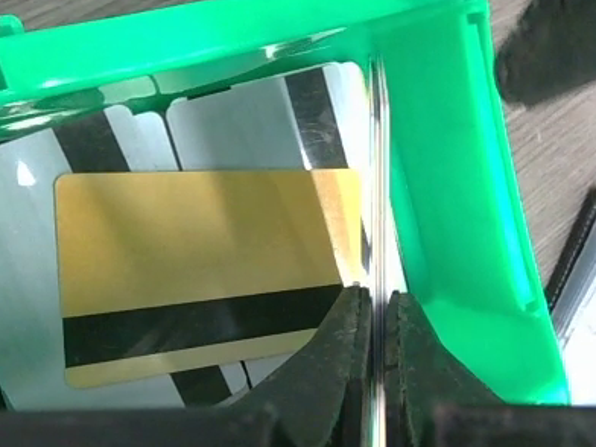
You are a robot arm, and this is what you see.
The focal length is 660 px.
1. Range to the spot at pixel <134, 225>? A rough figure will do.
I'd say 7 inches.
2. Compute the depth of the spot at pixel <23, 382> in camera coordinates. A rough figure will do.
About 7 inches.
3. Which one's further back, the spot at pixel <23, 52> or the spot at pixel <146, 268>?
That's the spot at pixel <146, 268>.
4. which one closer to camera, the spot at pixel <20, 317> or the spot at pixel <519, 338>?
The spot at pixel <20, 317> is nearer.
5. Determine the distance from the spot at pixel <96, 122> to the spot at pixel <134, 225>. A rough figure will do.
I'd say 1 inch.
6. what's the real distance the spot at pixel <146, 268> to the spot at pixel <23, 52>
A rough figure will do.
Close to 3 inches.
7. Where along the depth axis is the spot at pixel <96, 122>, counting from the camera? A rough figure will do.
7 inches or so.
